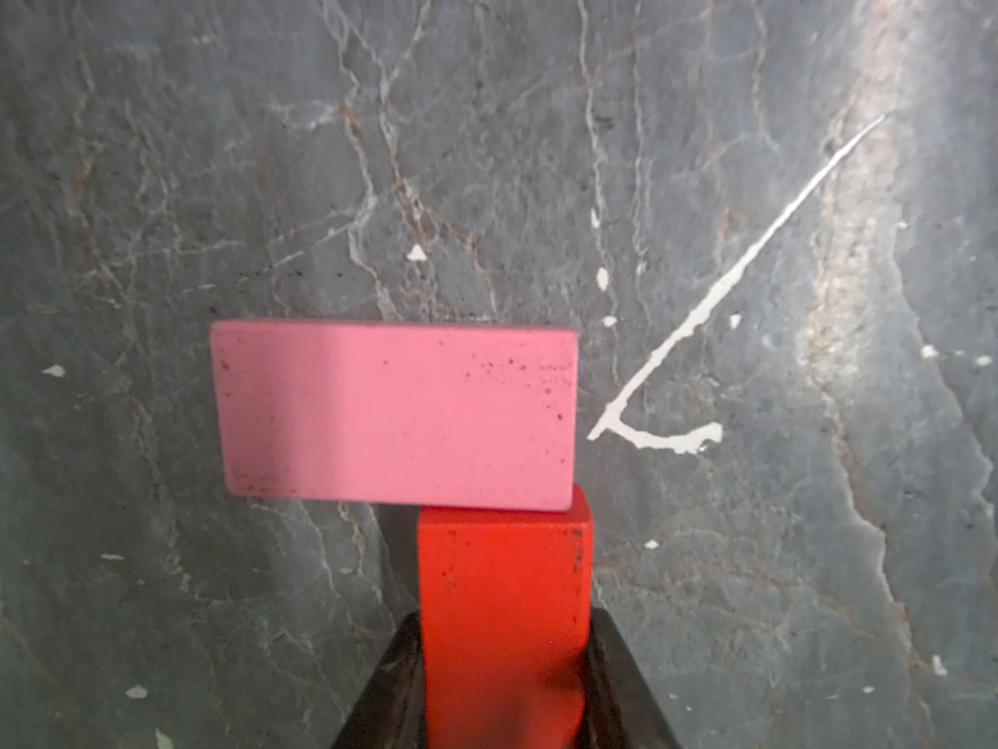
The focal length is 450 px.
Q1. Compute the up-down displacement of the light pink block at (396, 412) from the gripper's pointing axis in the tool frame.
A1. 51 millimetres up

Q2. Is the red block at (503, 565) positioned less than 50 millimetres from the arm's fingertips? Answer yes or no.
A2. Yes

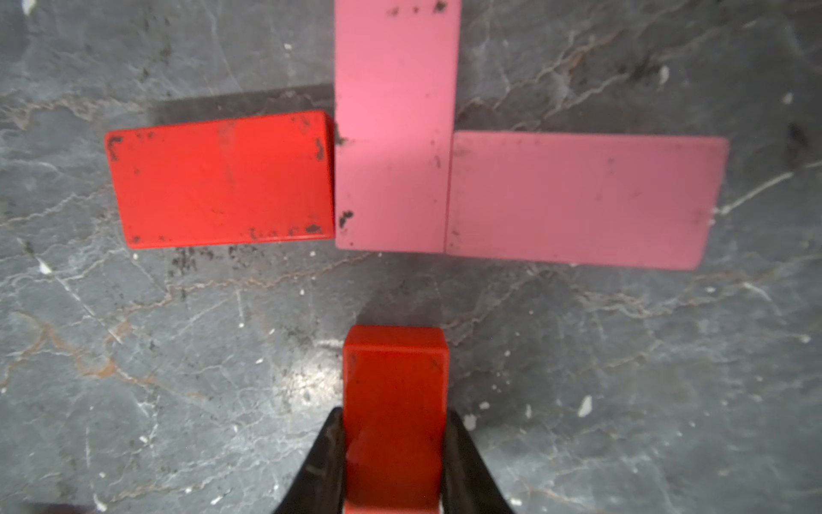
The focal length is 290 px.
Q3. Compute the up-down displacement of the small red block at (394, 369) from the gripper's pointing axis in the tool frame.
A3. 25 millimetres up

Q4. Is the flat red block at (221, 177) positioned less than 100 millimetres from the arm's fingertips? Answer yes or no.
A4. Yes

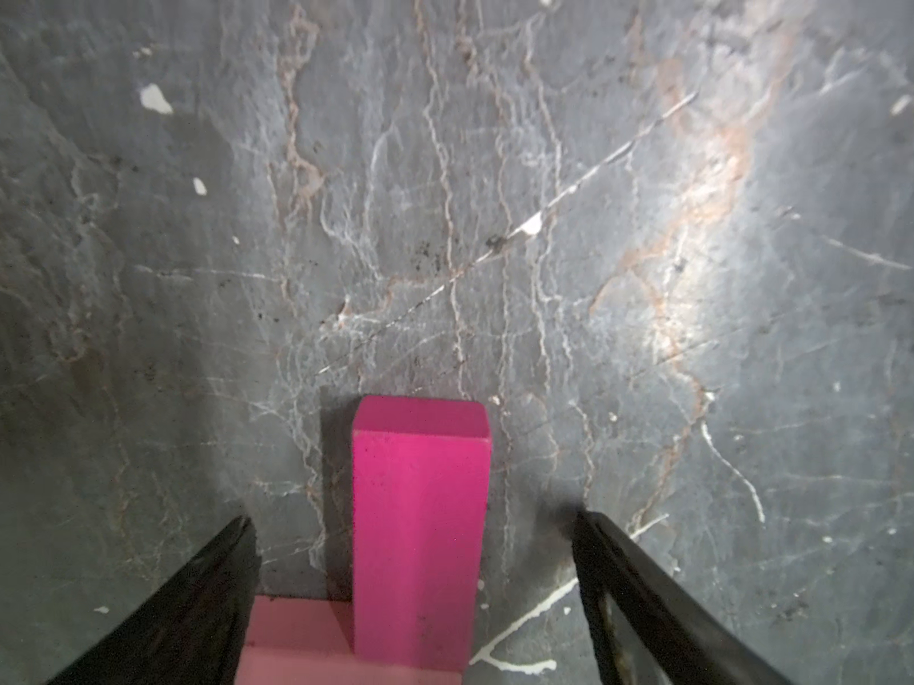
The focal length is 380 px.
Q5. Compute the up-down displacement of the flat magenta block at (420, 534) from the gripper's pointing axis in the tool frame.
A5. 14 millimetres up

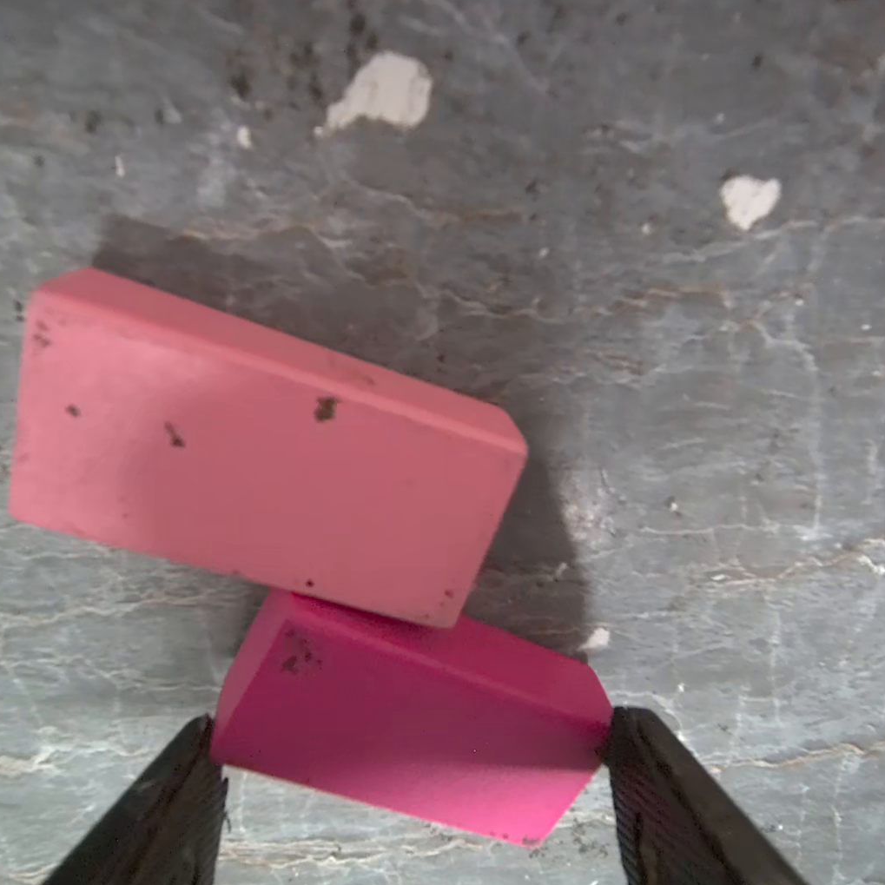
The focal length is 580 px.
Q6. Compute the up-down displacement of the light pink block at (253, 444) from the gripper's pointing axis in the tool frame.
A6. 54 millimetres up

